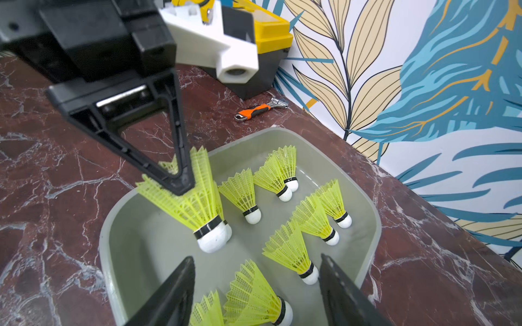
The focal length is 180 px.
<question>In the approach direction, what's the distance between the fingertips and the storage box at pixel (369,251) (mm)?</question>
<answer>Approximately 115 millimetres.</answer>
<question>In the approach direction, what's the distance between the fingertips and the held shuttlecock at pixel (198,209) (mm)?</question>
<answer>Approximately 58 millimetres.</answer>
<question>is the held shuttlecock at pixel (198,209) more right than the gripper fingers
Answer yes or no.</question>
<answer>No.</answer>
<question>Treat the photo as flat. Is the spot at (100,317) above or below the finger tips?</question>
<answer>The spot at (100,317) appears below the finger tips in the photo.</answer>
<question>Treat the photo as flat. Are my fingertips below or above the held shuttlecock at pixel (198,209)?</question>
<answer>In the photo, the fingertips are below the held shuttlecock at pixel (198,209).</answer>
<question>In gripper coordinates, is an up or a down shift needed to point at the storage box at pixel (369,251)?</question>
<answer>Move the gripper down.</answer>
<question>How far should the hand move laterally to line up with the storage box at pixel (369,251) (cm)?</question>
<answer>15.6 centimetres to the right, roughly.</answer>
